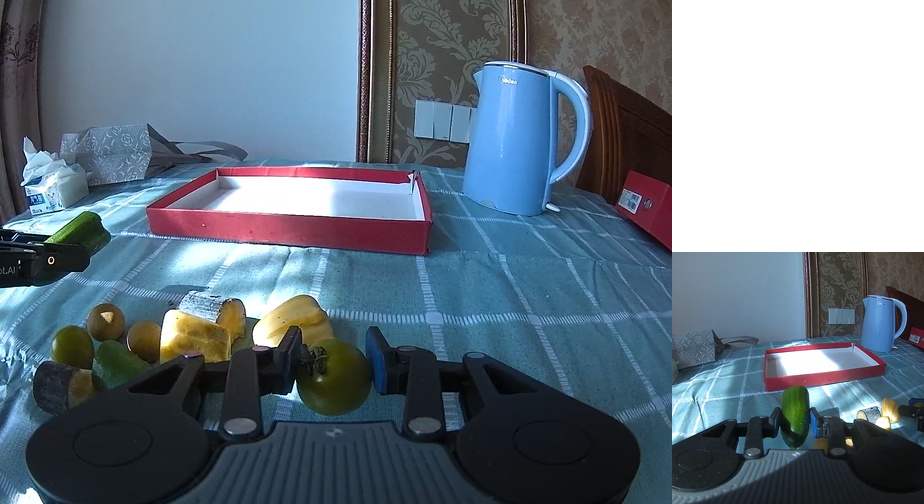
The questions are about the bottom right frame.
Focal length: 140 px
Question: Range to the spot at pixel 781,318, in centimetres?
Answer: 69.8 cm

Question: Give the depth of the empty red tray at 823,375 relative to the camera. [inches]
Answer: 12.1 in

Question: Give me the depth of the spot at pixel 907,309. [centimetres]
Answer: 77.2 cm

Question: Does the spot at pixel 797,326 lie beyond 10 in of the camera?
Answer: yes

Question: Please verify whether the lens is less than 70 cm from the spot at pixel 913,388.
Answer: yes

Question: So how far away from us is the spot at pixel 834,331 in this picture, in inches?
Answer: 30.1 in

